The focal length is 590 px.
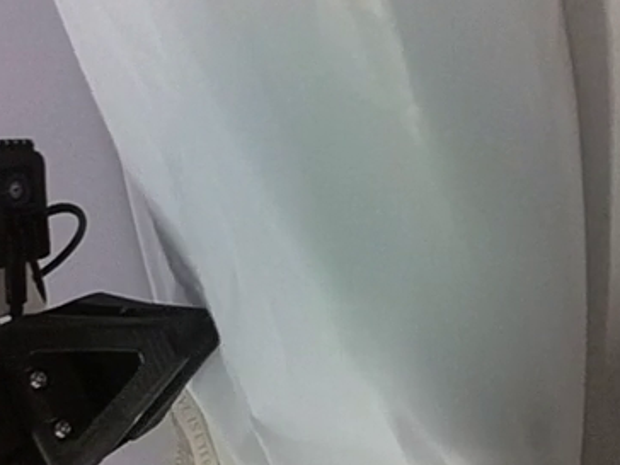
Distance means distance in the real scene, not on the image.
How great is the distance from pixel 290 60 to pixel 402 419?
71 millimetres

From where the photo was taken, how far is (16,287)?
0.244 metres

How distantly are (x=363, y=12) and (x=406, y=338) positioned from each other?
0.176ft

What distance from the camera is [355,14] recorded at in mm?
84

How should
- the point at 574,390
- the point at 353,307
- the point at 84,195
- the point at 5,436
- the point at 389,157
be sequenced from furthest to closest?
the point at 84,195 > the point at 5,436 > the point at 353,307 > the point at 389,157 > the point at 574,390

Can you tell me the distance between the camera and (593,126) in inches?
2.11

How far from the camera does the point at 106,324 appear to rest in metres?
0.210

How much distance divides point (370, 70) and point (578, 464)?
0.063m

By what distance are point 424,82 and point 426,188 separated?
1.5cm

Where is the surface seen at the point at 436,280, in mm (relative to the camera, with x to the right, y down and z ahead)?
(19, 7, 86)

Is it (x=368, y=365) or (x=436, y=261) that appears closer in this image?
(x=436, y=261)

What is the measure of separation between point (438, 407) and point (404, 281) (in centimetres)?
2.2

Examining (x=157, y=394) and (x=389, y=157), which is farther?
(x=157, y=394)

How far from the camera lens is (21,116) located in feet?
2.252

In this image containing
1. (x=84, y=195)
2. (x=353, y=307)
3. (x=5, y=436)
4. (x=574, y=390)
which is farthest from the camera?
(x=84, y=195)

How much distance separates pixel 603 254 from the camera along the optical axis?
57 millimetres

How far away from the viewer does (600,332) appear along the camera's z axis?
59mm

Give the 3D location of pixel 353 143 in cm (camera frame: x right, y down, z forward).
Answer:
(0.7, -1.5, 9.6)

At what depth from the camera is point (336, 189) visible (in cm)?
10.6

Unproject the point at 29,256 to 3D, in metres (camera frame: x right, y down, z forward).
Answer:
(-0.130, 0.011, 0.251)

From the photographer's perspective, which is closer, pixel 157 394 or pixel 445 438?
pixel 445 438

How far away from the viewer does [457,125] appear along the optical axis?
2.82 inches
